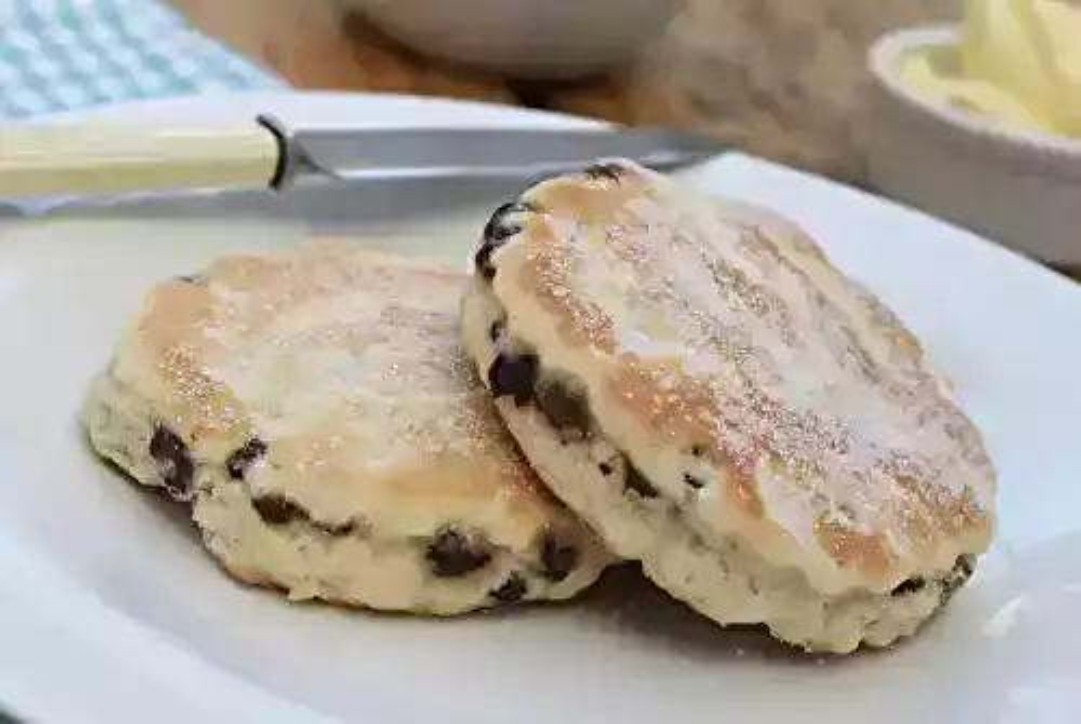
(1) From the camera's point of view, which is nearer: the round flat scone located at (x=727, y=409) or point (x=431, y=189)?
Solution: The round flat scone located at (x=727, y=409).
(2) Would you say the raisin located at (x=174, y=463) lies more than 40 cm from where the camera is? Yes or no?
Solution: no
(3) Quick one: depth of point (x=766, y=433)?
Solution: 25.3 cm or so.
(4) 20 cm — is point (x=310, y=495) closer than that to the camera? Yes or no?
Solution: no
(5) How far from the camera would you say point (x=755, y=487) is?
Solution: 24.5 cm from the camera.
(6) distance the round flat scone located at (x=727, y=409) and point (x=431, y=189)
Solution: Roughly 9.9 cm in a straight line.
